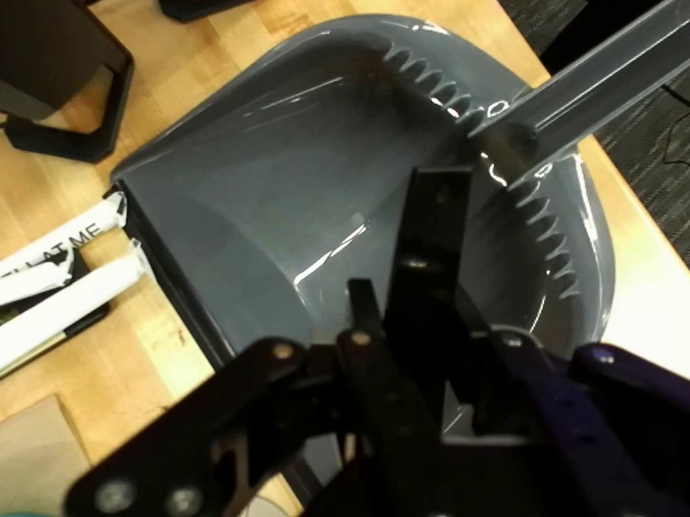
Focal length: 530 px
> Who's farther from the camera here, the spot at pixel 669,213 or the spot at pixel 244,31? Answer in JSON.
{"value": "spot at pixel 669,213"}
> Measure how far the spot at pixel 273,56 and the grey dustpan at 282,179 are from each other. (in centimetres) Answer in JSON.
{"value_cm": 6.9}
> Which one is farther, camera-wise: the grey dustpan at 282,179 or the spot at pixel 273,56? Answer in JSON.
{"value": "grey dustpan at 282,179"}
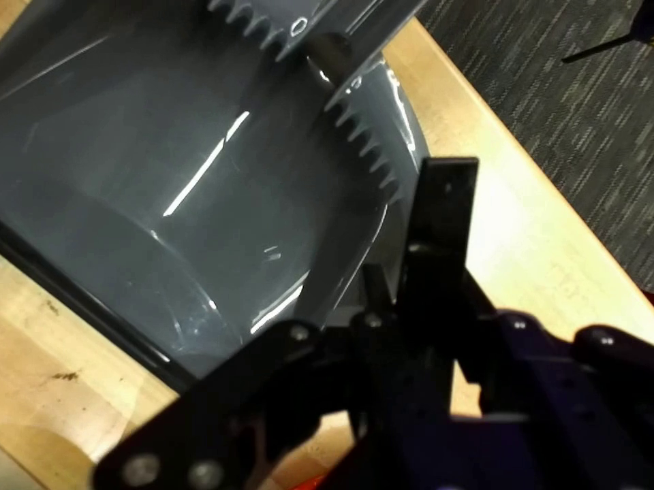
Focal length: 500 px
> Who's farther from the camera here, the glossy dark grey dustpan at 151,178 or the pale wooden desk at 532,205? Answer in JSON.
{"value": "pale wooden desk"}
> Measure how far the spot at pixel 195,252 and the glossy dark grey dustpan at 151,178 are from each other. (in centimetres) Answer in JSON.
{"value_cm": 4.7}
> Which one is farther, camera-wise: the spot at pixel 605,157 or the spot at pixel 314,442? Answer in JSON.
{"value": "spot at pixel 605,157"}
